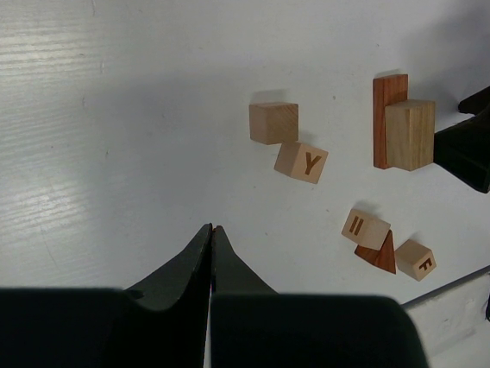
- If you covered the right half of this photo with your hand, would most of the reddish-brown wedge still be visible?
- No.
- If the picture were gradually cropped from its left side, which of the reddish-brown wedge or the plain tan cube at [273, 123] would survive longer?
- The reddish-brown wedge.
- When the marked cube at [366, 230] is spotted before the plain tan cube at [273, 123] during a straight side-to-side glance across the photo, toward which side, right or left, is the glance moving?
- Left.
